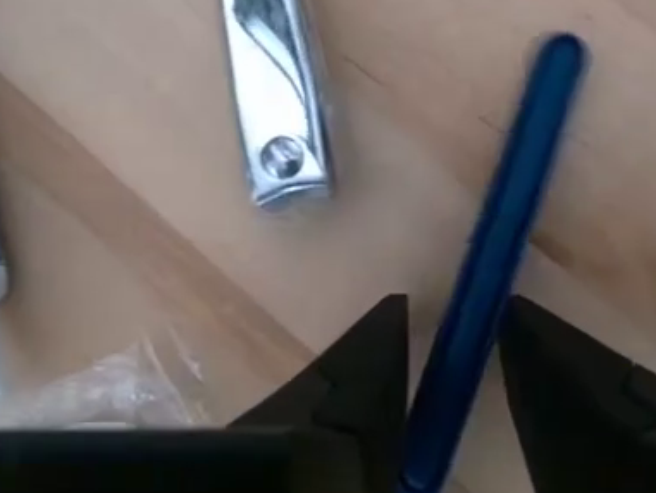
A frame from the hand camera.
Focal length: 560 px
What is the true 3D distance from pixel (x=443, y=455) to the metal nail clipper located at (x=266, y=57)?
(A) 14.4 centimetres
(B) 7.9 centimetres
(C) 26.0 centimetres
(D) 47.1 centimetres
(B) 7.9 centimetres
What is the true 3D distance from pixel (x=124, y=100) to pixel (x=631, y=411)?
(A) 11.2 centimetres
(B) 2.7 centimetres
(C) 5.5 centimetres
(A) 11.2 centimetres
What is the true 3D distance from pixel (x=183, y=262) to the slim blue razor handle located at (x=491, y=264)?
(A) 2.5 centimetres
(B) 6.4 centimetres
(C) 10.3 centimetres
(D) 4.0 centimetres
(B) 6.4 centimetres
What is the true 3D distance from pixel (x=176, y=421) to pixel (x=410, y=426)?
(A) 15.0 centimetres
(B) 5.2 centimetres
(C) 8.9 centimetres
(B) 5.2 centimetres
nearer the camera? the slim blue razor handle located at (x=491, y=264) or pixel (x=631, y=411)
(A) the slim blue razor handle located at (x=491, y=264)
(B) pixel (x=631, y=411)
(B) pixel (x=631, y=411)
From the camera, how far is the metal nail clipper located at (x=266, y=57)?
(A) 21.3 centimetres
(B) 5.2 centimetres
(C) 10.6 centimetres
(C) 10.6 centimetres
How far back from the lens is pixel (x=124, y=100)?
(A) 12.4 centimetres
(B) 55.5 centimetres
(C) 26.3 centimetres
(A) 12.4 centimetres
How far away from the viewer does pixel (x=410, y=426) sit?
(A) 5.3 centimetres
(B) 18.8 centimetres
(C) 10.0 centimetres
(C) 10.0 centimetres
